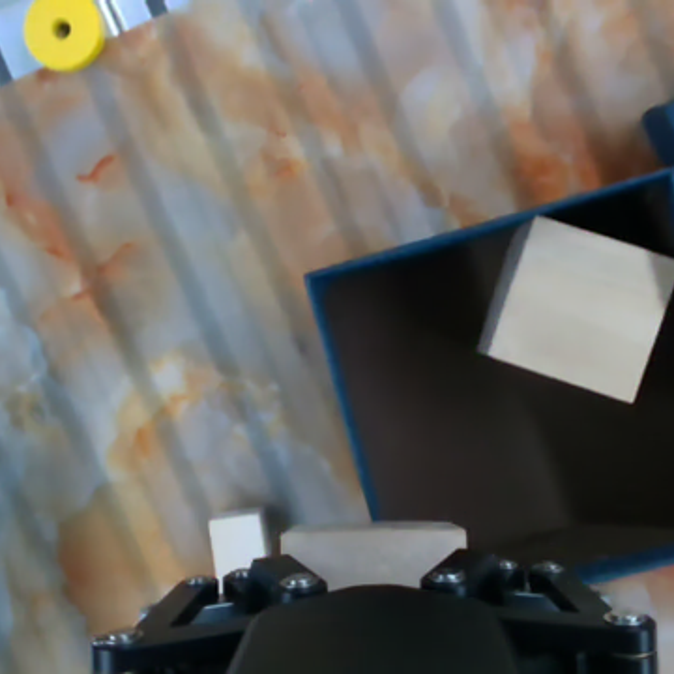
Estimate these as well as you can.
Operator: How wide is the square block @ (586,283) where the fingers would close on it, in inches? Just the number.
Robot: 2.5
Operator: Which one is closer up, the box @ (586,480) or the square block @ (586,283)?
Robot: square block
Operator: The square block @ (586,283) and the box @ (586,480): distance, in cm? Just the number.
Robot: 10.9
